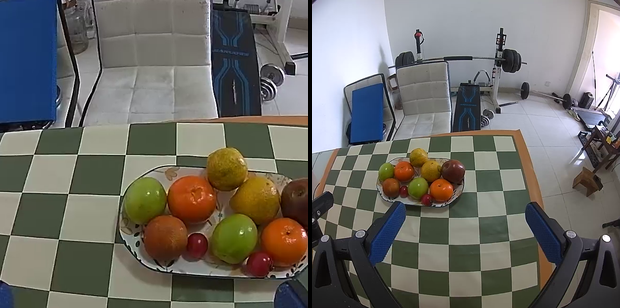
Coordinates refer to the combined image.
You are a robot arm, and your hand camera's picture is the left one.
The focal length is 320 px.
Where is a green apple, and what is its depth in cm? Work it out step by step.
Position in the image: (145, 200)
Opposite edges: (123, 212), (163, 188)
Apparent size = sqrt((163 - 123)**2 + (212 - 188)**2) = 47 px
Physical size ~ 6.0 cm
Depth = focal length * physical size / apparent size = 320 * 6.0 / 47 = 40.9 cm
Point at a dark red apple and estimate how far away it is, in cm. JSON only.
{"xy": [304, 202], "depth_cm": 36.4}
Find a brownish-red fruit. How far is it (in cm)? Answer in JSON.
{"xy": [165, 237], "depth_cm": 36.7}
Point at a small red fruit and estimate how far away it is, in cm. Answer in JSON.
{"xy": [198, 245], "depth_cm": 38.9}
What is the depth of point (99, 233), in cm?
44.3
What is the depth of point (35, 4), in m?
0.860
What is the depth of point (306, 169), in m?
0.470
